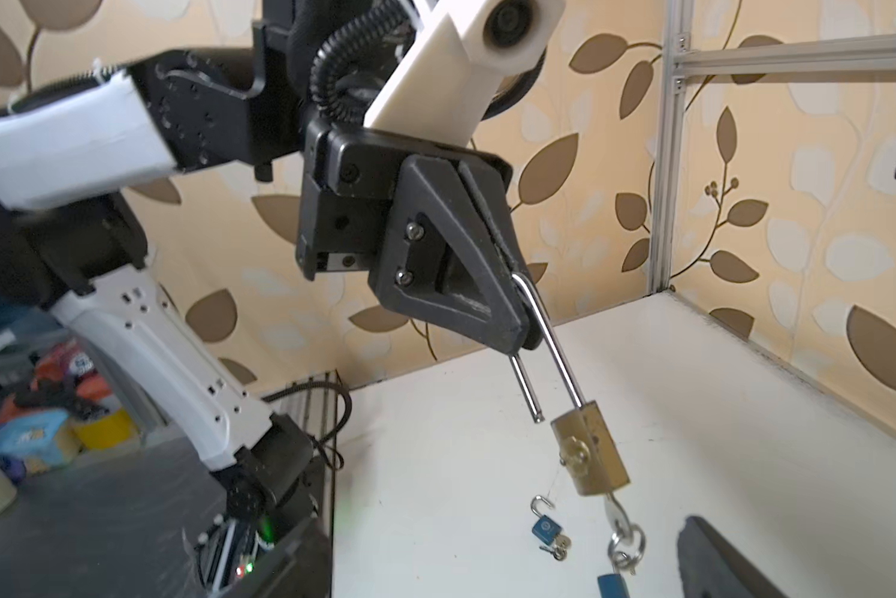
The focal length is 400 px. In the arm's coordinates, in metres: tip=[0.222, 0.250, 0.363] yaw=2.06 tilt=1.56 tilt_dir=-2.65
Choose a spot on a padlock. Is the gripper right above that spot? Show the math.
Padlock: at (591, 455)
Spot straight below the gripper: below the image
Error right in the image ≈ 0.028 m
Error up in the image ≈ 0.033 m
Image right, in the arm's axes = (cos(yaw), sin(yaw)) = (cos(2.06), sin(2.06)) = (-0.470, 0.883)
Image up, in the arm's axes = (-sin(yaw), cos(yaw)) = (-0.883, -0.470)
Move = error right * image right + error up * image up = 0.028 * (-0.470, 0.883) + 0.033 * (-0.883, -0.470) = (-0.042, 0.009) m
New position = tip + move = (0.222, 0.250) + (-0.042, 0.009) = (0.180, 0.259) m
Length of the move = sqrt((-0.042)^2 + 0.009^2) = 0.043 m
Lined up (within 0.02 m)? 0.043 >= 0.02, so no
